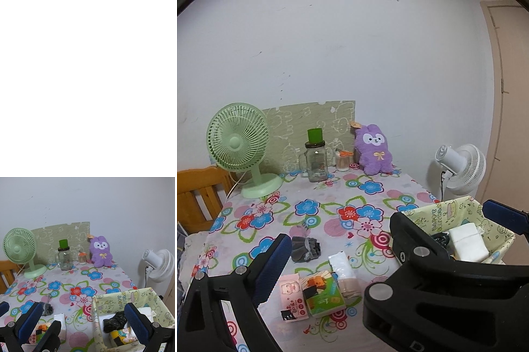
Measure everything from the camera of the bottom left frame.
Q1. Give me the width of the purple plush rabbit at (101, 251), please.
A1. 134 mm

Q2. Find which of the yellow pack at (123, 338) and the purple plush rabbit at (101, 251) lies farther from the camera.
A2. the purple plush rabbit

